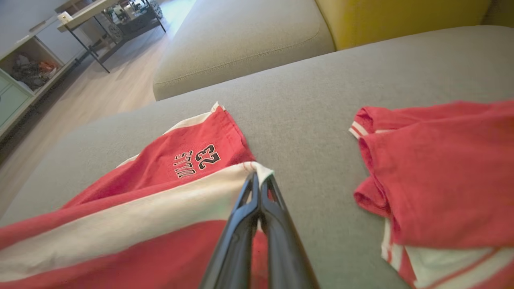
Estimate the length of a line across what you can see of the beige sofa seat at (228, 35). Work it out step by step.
True span ~ 50.6 cm
Endpoints: (164, 54), (318, 10)
Span in pixels = sqrt((318 - 164)**2 + (54 - 10)**2) = 160 px
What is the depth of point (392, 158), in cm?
17.5
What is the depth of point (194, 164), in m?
0.269
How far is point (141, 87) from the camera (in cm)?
145.2
